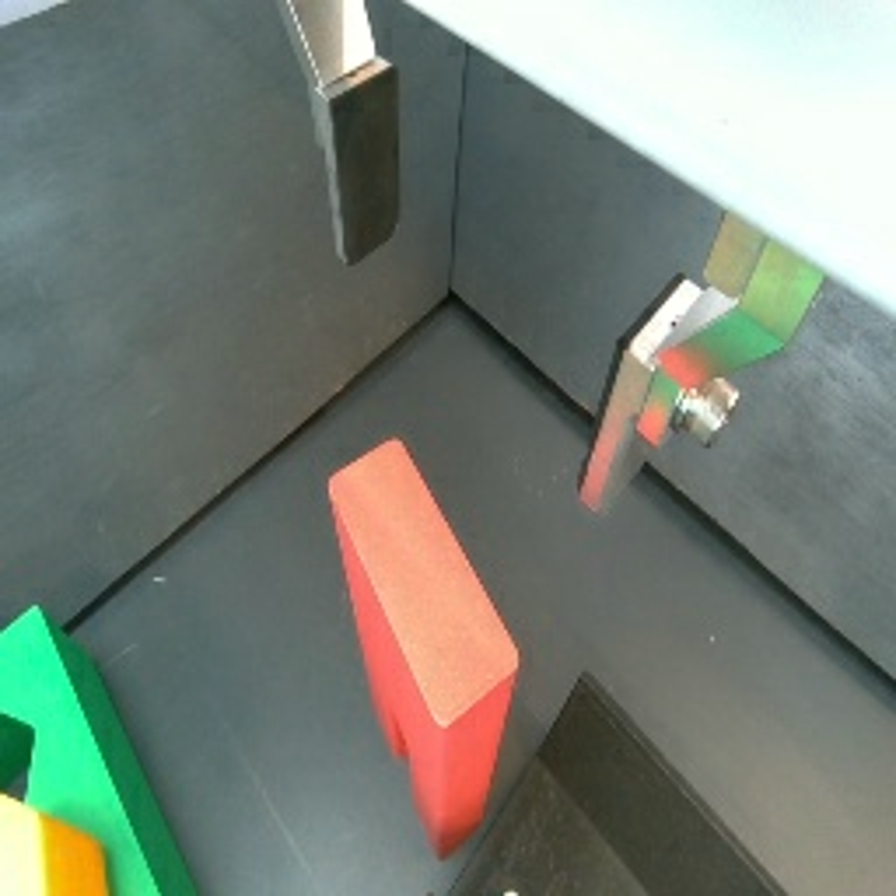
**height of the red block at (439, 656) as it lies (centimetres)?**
Its top is 15.0 cm up.

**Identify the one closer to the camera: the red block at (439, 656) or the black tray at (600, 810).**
The red block is nearer.

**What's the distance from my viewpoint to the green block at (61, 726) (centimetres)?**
22.5 cm from the camera.

